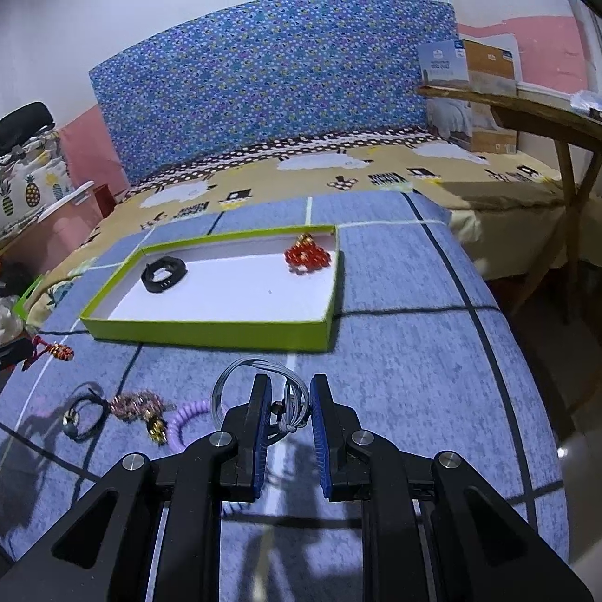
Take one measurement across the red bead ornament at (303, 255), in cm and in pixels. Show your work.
Physical size ≈ 4.0 cm
Endpoints: (292, 245), (318, 270)
Size in pixels = √((318 - 292)² + (270 - 245)²) = 36 px
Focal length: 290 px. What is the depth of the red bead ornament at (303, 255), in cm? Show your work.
Distance from the camera = focal length · physical size / size in pixels = 290 · 4.0 / 36 = 32.2 cm
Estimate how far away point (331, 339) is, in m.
0.223
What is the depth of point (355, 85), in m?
1.038
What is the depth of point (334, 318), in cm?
23.9
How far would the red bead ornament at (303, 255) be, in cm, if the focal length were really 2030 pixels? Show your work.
Distance from the camera = focal length · physical size / size in pixels = 2030 · 4.0 / 36 = 225.6 cm
